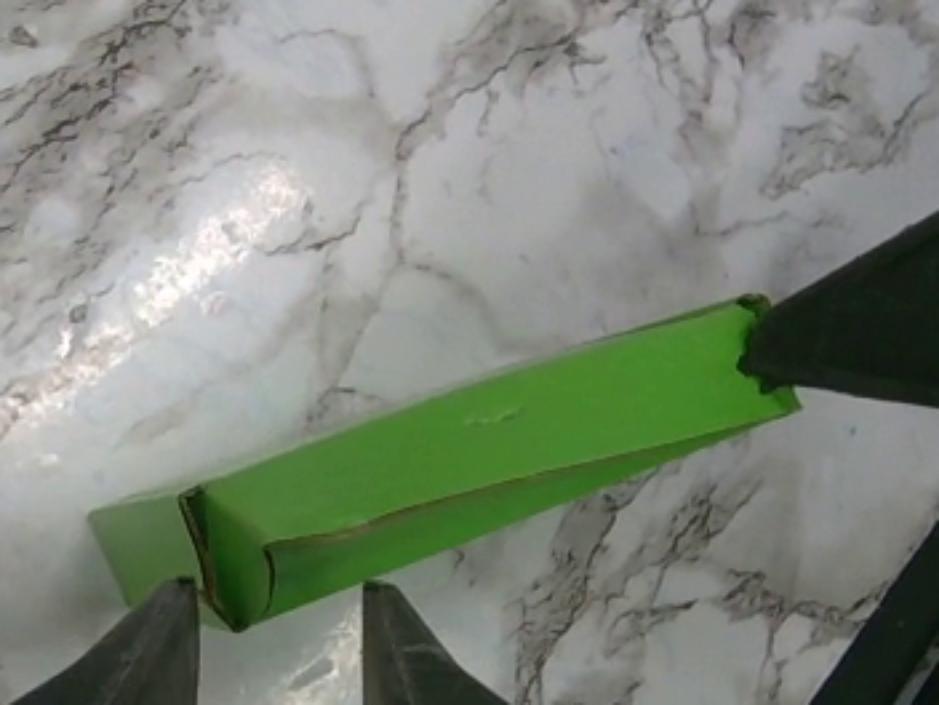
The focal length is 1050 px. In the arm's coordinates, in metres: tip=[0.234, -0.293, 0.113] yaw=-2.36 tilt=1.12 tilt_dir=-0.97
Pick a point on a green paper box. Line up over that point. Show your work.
Green paper box: pixel (436, 474)
Going straight down, the gripper lands at: (259, 611)
Gap right in the picture ≈ 0.030 m
Gap up in the picture ≈ 0.023 m
Picture right, in the arm's axes = (cos(yaw), sin(yaw)) = (cos(-2.36), sin(-2.36)) = (-0.710, -0.704)
Picture up, in the arm's axes = (-sin(yaw), cos(yaw)) = (0.704, -0.710)
Move = gap right × picture right + gap up × picture up = 0.030 × (-0.710, -0.704) + 0.023 × (0.704, -0.710) = (-0.005, -0.037) m
New position = tip + move = (0.234, -0.293) + (-0.005, -0.037) = (0.229, -0.330) m
Length of the move = √((-0.005)² + (-0.037)²) = 0.037 m
Lined up before moving (within 0.02 m)? 0.037 ≥ 0.02, so no
